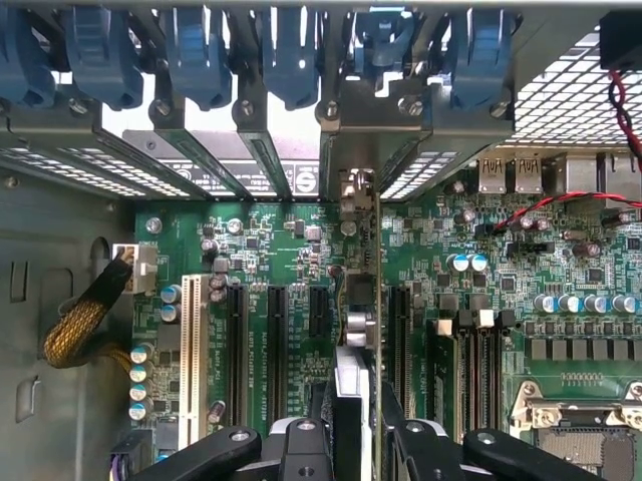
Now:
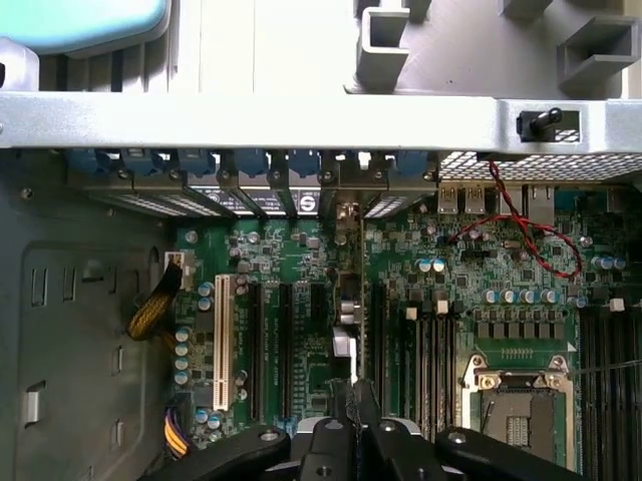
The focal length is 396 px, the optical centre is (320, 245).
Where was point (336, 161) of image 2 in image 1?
[346, 84]
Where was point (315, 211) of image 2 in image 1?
[315, 192]
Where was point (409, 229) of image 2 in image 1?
[439, 216]
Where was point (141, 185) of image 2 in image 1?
[24, 126]
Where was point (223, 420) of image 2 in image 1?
hidden
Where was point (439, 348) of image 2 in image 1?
[480, 372]
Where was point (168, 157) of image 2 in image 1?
[64, 78]
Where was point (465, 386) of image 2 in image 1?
[515, 422]
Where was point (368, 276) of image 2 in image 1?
[385, 276]
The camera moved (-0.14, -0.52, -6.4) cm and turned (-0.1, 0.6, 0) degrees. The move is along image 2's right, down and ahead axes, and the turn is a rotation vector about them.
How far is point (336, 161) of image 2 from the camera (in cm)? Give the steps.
Match in image 1: (346, 84)
Lens distortion: small
With the camera's turn undone = (346, 84) rotated by (0.1, -0.6, 0) degrees = (342, 83)
Disparity in y = 83 - 161 = -78 px
Pixels from centre = 83 - 245 = -162 px
Depth = (focal length * move down - pixels from centre * move ahead) / disparity = (396 * (-0.52) - (-162) * (-6.4)) / (-78) = (-205.92 - 1036.8) / (-78) = -1242.72 / (-78) = 15.9 cm
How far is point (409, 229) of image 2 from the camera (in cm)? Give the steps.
Match in image 1: (439, 216)
Lens distortion: small
With the camera's turn undone = (439, 216) rotated by (0.1, -0.6, 0) degrees = (435, 215)
Disparity in x = 435 - 409 = 26 px
Pixels from centre = 435 - 320 = 115 px
Depth = (focal length * move right - pixels from centre * move ahead) / disparity = (396 * (-0.14) - 115 * (-6.4)) / 26 = (-55.44 - (-736)) / 26 = 680.56 / 26 = 26.2 cm
